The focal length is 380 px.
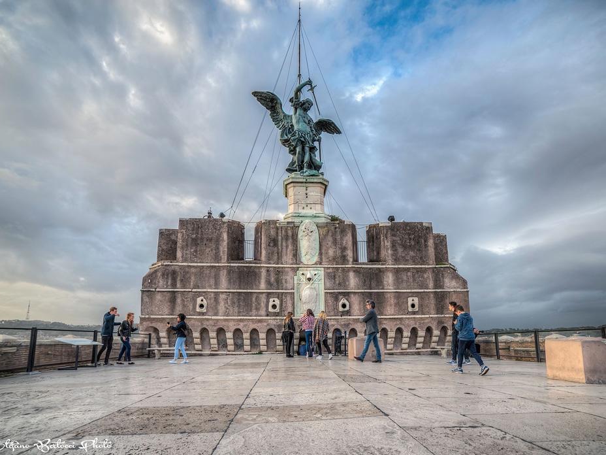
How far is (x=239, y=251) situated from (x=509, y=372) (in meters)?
15.5

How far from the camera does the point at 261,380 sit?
7.90 m

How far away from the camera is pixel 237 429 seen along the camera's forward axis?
3788 mm

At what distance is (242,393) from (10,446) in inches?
124

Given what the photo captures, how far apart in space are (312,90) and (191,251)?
12.9 meters

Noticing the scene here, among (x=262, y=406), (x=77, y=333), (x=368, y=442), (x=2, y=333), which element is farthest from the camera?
(x=77, y=333)

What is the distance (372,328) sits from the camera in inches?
487

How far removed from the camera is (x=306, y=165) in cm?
2378

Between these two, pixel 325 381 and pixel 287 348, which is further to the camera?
pixel 287 348

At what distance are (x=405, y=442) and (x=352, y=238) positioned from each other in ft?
61.2

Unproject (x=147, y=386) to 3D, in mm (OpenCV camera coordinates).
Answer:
(-3042, 3123, 7369)

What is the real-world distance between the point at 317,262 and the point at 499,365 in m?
10.7

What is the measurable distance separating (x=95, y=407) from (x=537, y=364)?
13.4 m

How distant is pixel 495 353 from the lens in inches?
713

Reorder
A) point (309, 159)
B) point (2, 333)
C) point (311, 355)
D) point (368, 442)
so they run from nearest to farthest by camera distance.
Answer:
1. point (368, 442)
2. point (2, 333)
3. point (311, 355)
4. point (309, 159)

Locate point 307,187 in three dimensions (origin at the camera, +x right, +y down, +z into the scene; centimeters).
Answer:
(30, -246, 2317)

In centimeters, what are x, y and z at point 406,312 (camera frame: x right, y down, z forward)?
(575, 471, 2089)

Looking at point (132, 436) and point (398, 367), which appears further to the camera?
point (398, 367)

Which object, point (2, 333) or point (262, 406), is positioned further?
point (2, 333)

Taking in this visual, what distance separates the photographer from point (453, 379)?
7963mm

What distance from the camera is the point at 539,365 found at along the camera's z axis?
12107 millimetres

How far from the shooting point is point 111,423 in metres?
4.20

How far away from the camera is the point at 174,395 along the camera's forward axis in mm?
6068
